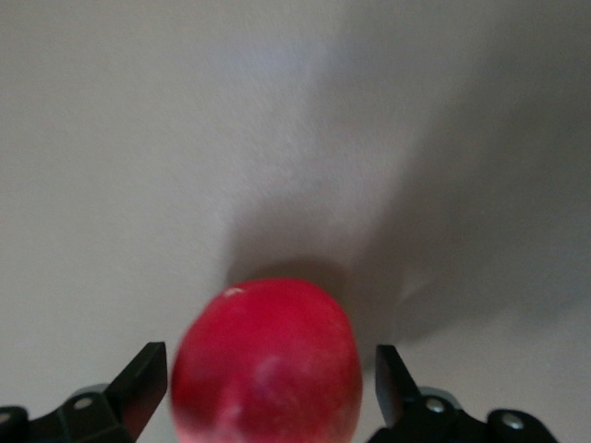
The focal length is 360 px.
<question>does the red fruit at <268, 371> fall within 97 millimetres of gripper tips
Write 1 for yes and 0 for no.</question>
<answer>1</answer>
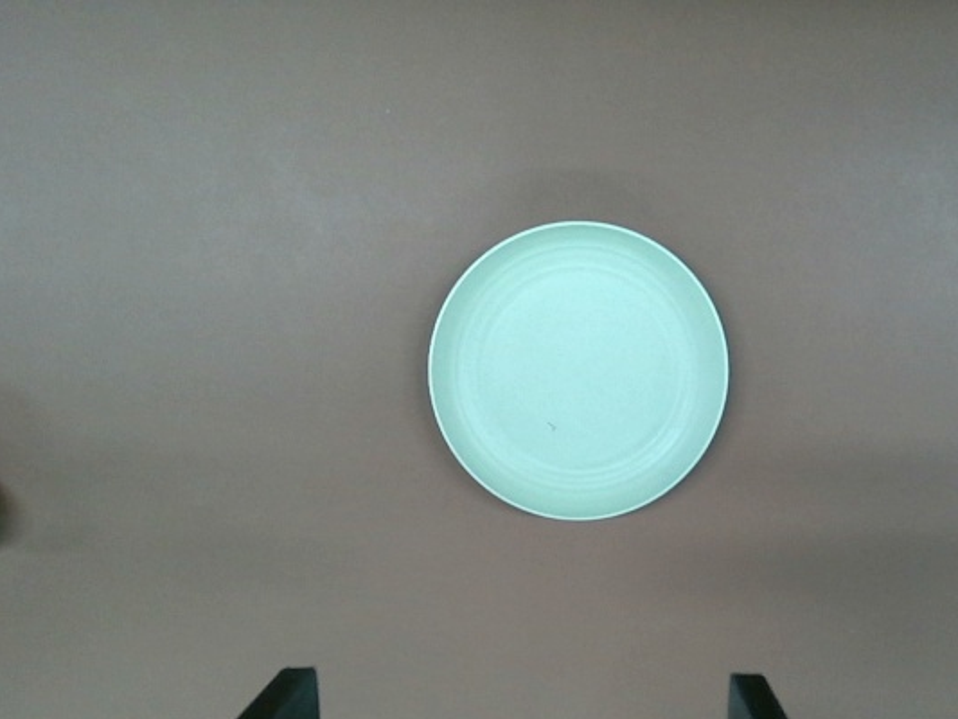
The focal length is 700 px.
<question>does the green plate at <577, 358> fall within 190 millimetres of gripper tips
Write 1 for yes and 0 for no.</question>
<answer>0</answer>
